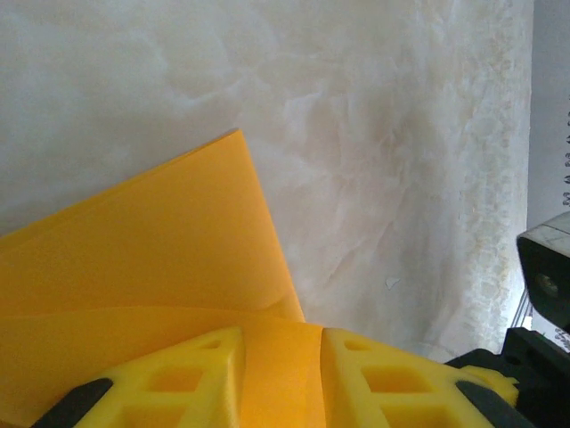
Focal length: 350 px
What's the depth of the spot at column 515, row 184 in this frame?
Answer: approximately 42.0 centimeters
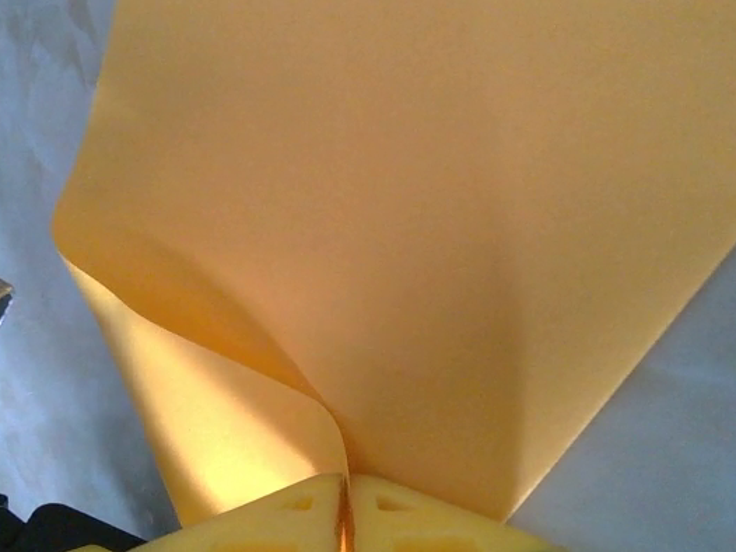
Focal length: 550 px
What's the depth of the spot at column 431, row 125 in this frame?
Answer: approximately 7.7 centimeters
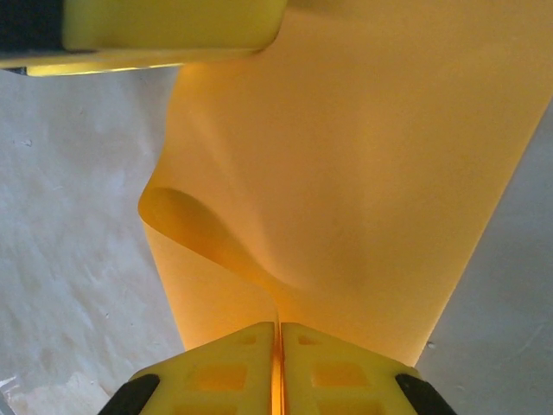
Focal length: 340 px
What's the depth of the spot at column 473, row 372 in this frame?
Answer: approximately 7.7 centimeters
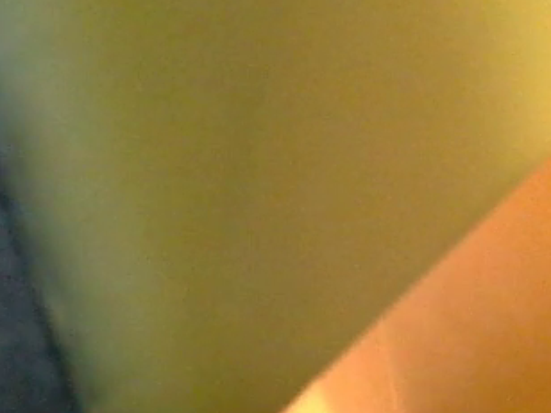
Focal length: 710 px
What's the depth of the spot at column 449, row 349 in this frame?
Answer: approximately 7.6 centimeters
